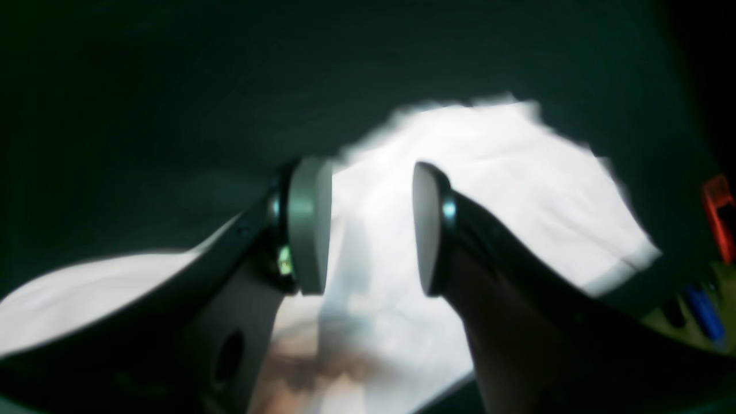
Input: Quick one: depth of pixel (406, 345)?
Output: Depth: 23.3 centimetres.
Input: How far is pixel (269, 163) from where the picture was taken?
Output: Around 23.9 centimetres.
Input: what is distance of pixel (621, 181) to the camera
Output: Estimated at 24.8 centimetres.
